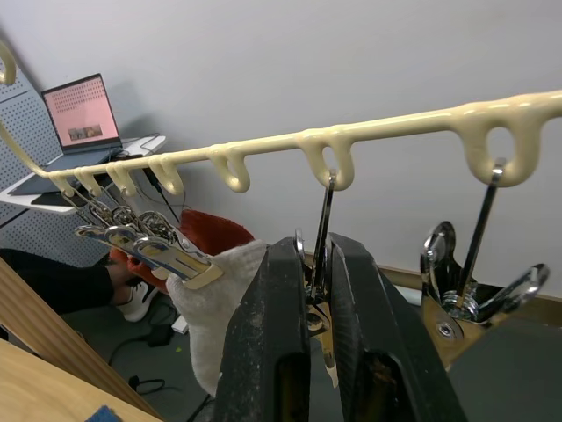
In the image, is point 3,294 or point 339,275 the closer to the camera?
point 339,275

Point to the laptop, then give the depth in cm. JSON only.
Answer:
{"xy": [83, 110], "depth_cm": 115.3}

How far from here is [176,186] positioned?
0.393ft

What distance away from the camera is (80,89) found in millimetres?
1125

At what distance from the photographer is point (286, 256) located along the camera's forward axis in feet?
0.276

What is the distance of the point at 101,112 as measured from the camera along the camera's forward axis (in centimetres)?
111.5

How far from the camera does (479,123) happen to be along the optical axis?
72 millimetres

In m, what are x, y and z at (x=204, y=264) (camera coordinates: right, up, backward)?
(-0.031, -0.022, -0.139)

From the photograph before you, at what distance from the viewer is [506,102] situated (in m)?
0.069

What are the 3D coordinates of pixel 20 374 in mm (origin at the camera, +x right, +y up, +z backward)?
(-321, -202, -417)

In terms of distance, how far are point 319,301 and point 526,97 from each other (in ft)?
0.225

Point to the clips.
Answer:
(465,290)

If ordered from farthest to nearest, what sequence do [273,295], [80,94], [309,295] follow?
[80,94] > [309,295] > [273,295]

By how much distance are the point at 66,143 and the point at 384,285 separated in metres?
1.471

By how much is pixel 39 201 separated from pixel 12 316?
2.283 feet

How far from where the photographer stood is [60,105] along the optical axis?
120.7 centimetres

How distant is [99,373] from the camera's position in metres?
0.512

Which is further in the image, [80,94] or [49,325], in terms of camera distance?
[80,94]
